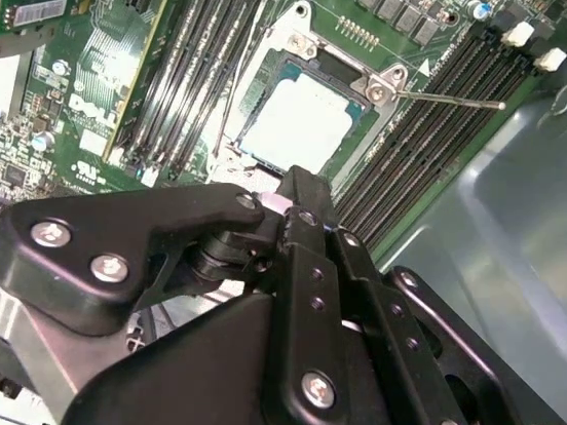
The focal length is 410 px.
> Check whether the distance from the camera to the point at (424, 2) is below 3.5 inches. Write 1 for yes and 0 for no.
0
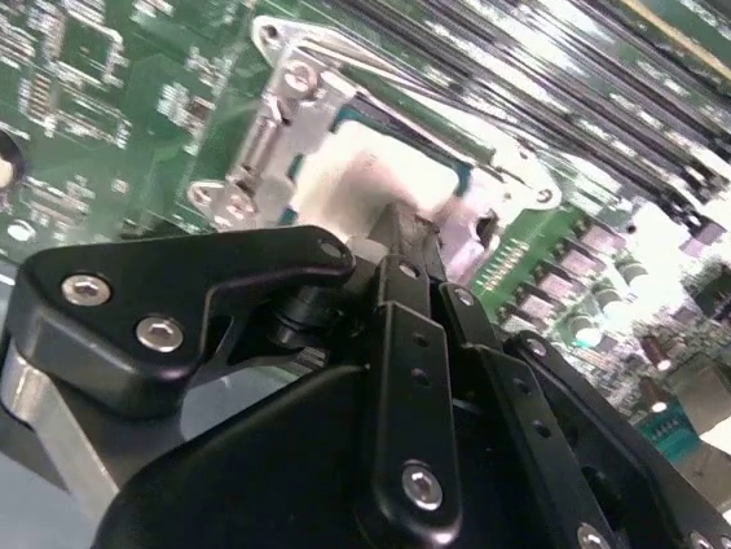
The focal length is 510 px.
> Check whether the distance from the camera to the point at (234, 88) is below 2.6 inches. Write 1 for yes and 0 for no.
0
